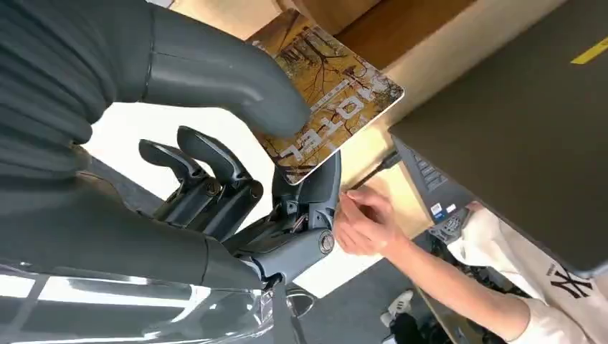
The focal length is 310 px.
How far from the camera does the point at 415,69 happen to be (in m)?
0.337

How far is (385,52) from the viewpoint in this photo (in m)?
0.175

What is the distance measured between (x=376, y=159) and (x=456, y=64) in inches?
5.62

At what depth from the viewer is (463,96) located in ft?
1.084

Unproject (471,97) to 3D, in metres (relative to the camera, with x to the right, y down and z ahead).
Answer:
(0.174, -0.080, 0.321)

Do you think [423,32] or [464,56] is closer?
[423,32]

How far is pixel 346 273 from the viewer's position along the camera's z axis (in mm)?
548

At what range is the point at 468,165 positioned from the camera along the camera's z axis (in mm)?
253

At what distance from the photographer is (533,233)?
180mm

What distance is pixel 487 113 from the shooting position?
0.939ft

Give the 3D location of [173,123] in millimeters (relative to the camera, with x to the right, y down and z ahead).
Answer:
(-126, -49, 298)

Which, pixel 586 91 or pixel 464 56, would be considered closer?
pixel 586 91

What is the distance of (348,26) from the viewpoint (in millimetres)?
208

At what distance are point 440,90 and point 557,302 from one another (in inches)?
22.57

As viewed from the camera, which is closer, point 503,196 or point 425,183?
point 503,196

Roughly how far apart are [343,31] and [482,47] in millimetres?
236

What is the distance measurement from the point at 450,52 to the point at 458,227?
67.0 centimetres

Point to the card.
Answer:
[327, 97]
